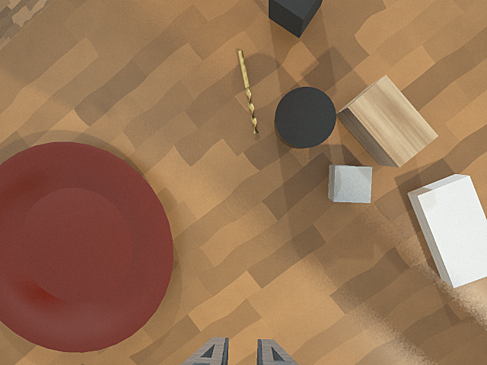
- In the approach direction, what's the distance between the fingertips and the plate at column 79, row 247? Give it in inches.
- Roughly 6.6 in.
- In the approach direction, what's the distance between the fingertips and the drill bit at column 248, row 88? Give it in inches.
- Roughly 6.1 in.
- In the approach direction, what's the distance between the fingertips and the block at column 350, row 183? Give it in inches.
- Roughly 5.2 in.
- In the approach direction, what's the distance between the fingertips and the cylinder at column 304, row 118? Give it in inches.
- Roughly 4.3 in.
